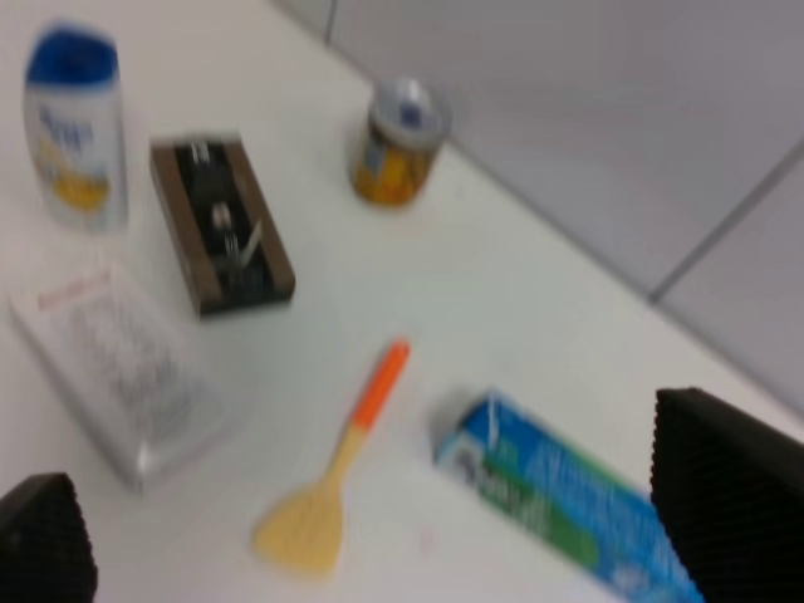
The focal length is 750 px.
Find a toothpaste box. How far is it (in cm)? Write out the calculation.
Location: (523, 470)
Endpoints: (554, 547), (608, 471)
Span in the image = √((608 - 554)² + (547 - 471)²) = 93 px
Physical span ≈ 5.8 cm
Depth = focal length × physical span / span in the image = 750 × 5.8 / 93 = 46.8 cm
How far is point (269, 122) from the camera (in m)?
0.64
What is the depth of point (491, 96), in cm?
65.0
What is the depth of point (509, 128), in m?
0.65
